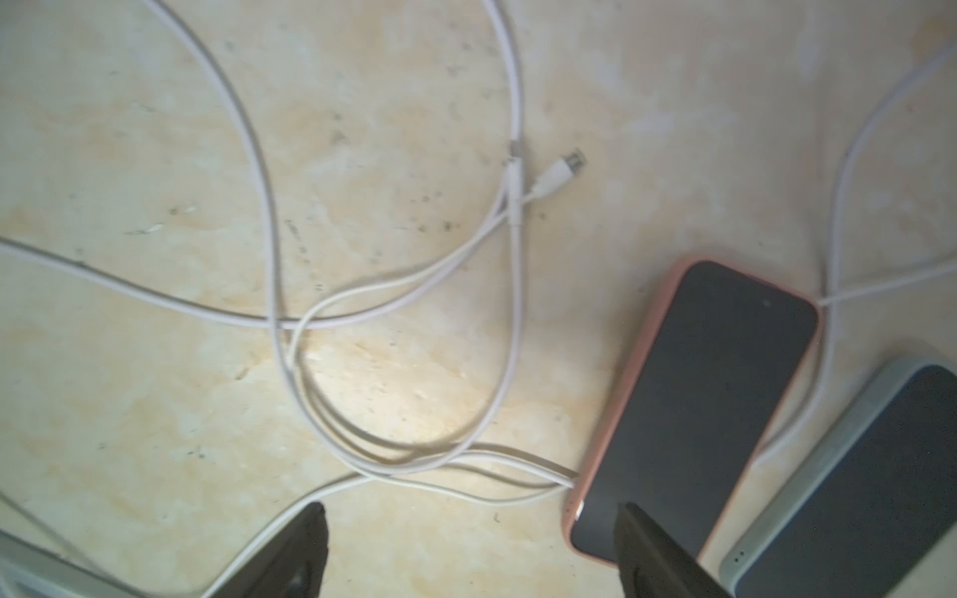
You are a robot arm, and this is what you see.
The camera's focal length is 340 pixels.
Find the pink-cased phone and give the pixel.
x=699, y=404
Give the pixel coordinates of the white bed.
White bed not visible
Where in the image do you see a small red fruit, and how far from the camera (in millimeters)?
Can't see any small red fruit
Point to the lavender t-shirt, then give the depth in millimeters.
Can't see any lavender t-shirt
